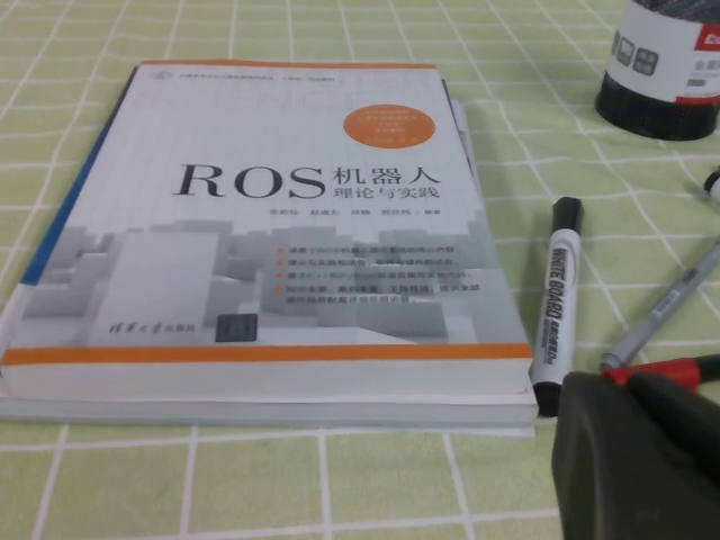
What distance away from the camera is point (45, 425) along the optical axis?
10.45 inches

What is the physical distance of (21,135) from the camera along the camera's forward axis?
43.2 cm

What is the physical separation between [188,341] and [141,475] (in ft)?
0.167

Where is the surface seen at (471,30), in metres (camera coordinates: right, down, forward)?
(0.103, -0.215, 0.595)

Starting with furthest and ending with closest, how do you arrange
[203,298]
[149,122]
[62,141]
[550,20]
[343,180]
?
[550,20], [62,141], [149,122], [343,180], [203,298]

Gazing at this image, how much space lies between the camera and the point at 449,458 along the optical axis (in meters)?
0.259

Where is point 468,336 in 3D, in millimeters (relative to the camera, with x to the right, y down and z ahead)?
(45, 22, 264)

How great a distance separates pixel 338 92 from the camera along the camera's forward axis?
41.2 cm

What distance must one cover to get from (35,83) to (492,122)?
1.058 feet

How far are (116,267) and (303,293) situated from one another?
0.262 ft

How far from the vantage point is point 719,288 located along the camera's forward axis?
1.120 ft

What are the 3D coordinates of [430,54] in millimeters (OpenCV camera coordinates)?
(63, -182, 554)

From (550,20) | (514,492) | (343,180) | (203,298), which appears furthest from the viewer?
(550,20)

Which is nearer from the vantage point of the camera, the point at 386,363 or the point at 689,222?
the point at 386,363

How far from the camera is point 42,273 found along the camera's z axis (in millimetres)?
282

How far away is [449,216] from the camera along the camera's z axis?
0.321 meters

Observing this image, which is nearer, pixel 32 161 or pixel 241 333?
pixel 241 333

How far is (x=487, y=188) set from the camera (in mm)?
405

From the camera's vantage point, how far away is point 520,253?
358 mm

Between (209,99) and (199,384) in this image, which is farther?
(209,99)

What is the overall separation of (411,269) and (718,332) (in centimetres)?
15.0

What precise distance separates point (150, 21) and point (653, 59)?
39.8 cm

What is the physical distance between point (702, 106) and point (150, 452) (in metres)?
0.400
